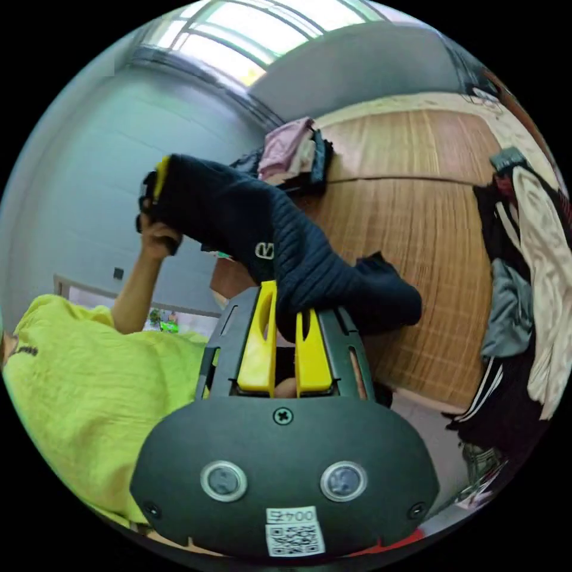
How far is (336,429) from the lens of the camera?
0.040 m

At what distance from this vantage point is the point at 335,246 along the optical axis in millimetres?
532

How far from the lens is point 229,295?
89.2 centimetres

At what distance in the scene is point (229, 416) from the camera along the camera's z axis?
1.71 inches

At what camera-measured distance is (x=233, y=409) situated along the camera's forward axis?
0.046 m

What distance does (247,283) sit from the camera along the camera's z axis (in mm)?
804

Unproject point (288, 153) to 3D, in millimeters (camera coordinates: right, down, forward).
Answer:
(5, -506, 494)

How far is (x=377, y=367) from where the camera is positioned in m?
0.356

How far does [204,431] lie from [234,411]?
0.013 meters

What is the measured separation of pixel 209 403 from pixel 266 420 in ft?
0.068

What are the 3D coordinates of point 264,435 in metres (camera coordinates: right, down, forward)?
(-0.007, 0.044, 0.039)

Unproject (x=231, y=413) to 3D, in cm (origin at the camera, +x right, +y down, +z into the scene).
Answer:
(-1.8, 4.0, 4.4)

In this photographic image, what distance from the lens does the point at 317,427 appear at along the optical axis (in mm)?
41

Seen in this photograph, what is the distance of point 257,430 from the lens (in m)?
0.041
